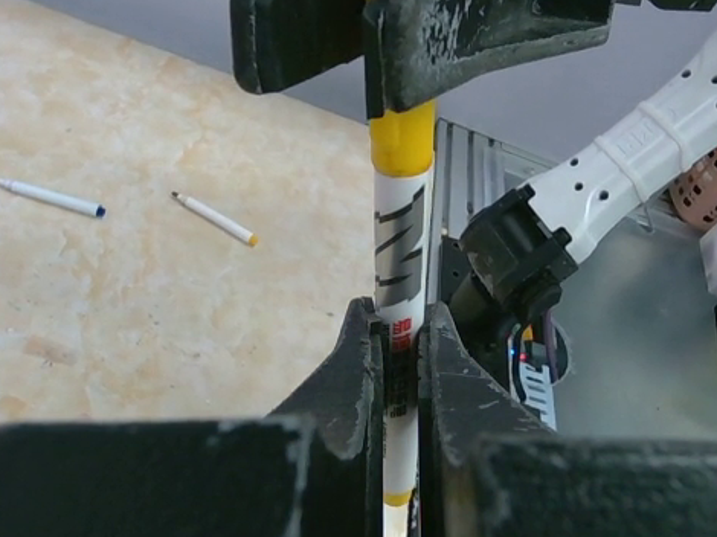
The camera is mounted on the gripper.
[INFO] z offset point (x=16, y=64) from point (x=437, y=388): 495 mm
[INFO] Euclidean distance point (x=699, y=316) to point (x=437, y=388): 711 mm
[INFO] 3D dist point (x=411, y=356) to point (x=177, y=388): 369 mm
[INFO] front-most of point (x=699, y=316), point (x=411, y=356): Point (x=411, y=356)
